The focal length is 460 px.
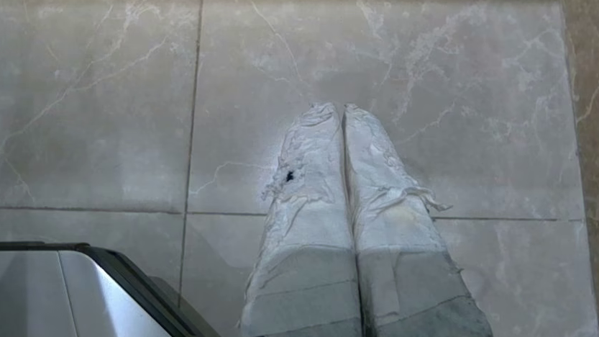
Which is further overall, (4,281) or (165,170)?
(165,170)

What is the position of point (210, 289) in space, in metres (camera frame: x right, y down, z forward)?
(-0.120, 0.162, 0.635)

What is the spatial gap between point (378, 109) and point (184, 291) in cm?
36.9

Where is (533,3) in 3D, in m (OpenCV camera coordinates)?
(0.348, -0.245, 0.687)

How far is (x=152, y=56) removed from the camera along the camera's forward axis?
2.294ft

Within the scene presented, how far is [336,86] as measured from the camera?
676mm

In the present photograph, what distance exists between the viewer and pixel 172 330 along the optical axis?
41.0 centimetres

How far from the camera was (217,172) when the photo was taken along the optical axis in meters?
0.663

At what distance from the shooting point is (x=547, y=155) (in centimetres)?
64.8

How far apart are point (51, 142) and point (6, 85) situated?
12.1cm

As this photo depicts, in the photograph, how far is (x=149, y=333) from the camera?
40.8cm

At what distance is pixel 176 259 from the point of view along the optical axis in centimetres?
64.5

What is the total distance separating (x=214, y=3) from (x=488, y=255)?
0.537 m

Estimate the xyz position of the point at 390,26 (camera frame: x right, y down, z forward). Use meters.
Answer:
(0.134, -0.212, 0.689)

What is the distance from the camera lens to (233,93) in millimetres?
682

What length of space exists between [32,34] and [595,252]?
2.847 ft

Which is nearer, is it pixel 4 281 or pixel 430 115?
pixel 4 281

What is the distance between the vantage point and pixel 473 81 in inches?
26.35

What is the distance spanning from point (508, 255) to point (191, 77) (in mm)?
508

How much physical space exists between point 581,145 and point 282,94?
0.421m

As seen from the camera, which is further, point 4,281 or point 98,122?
point 98,122
